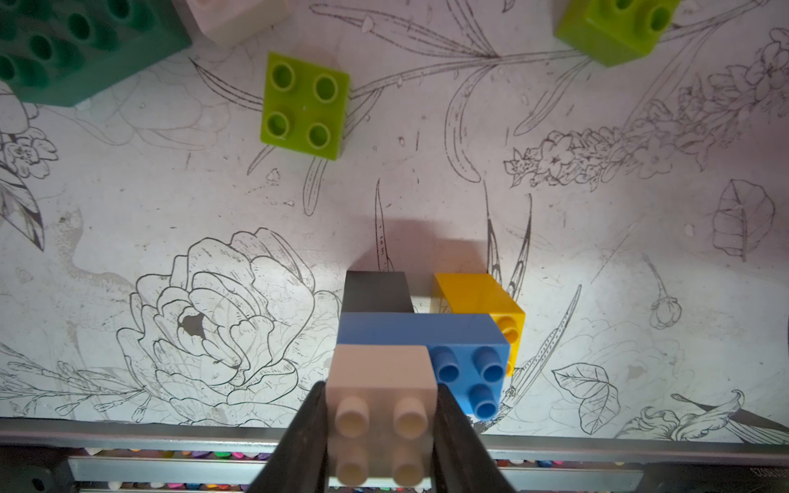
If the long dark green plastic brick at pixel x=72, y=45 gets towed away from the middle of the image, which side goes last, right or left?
right
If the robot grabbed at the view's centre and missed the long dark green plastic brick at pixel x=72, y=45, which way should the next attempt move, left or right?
left
